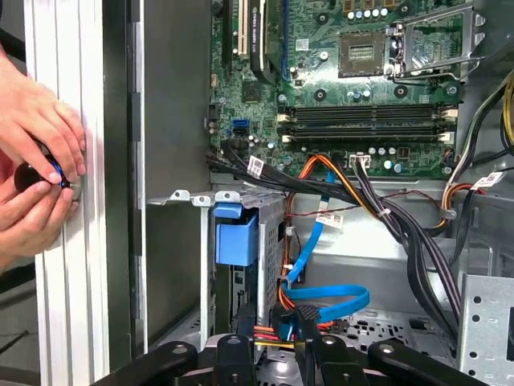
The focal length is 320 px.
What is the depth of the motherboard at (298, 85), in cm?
31.0
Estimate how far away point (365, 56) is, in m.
0.305
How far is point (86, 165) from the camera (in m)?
0.430
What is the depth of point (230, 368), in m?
0.094
